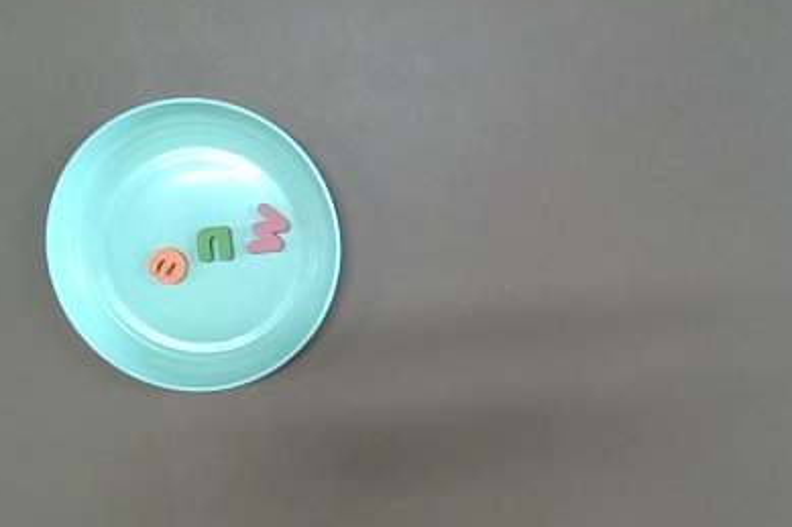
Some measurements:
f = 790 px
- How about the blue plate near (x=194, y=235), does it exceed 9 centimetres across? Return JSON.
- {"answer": true}
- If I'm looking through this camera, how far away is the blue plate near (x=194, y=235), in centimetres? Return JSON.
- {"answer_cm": 55.0}
